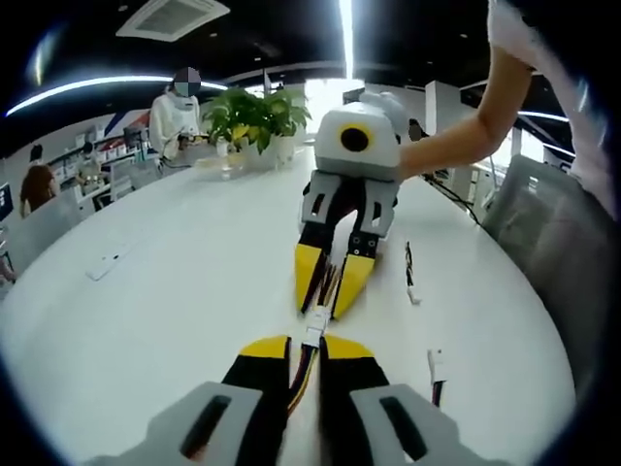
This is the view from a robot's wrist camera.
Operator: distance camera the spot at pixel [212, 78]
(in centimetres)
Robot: approx. 366.4 centimetres
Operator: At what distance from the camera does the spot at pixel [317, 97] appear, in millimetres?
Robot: approx. 4455 millimetres
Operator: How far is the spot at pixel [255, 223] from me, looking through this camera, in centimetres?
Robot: approx. 28.8 centimetres
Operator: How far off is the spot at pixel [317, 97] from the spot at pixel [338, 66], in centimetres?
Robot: approx. 107.6 centimetres
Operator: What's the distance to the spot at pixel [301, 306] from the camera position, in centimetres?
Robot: approx. 14.3 centimetres
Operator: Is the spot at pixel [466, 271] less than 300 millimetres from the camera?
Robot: yes
